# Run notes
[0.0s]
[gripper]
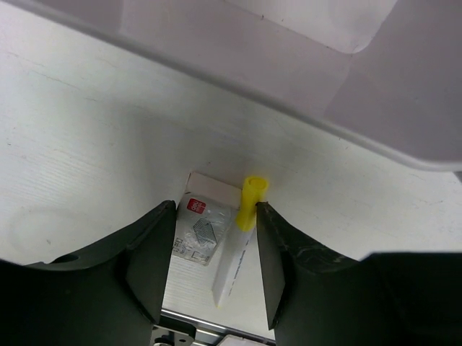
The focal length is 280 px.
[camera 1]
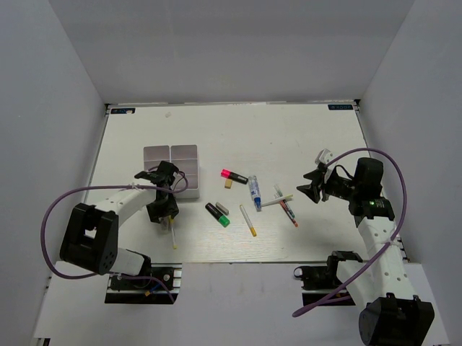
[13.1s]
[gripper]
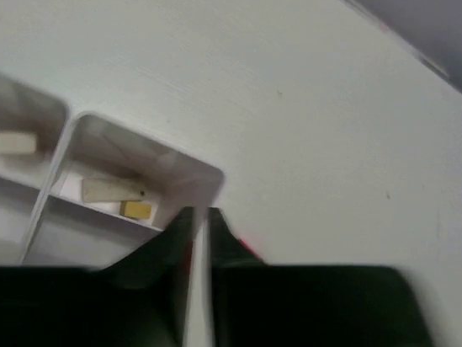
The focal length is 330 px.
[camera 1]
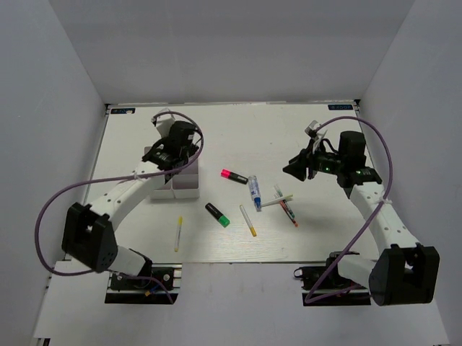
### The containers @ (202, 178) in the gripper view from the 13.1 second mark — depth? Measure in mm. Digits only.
227

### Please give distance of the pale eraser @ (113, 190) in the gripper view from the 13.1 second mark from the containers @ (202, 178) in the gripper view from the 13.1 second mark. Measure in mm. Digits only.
115

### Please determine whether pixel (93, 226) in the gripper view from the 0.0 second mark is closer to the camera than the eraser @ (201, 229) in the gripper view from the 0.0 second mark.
no

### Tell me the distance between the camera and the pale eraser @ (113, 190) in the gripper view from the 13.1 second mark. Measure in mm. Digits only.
299

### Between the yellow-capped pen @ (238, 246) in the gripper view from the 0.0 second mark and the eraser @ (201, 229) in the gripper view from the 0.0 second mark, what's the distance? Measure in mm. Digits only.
32

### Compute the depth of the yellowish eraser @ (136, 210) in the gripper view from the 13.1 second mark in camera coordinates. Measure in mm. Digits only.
301

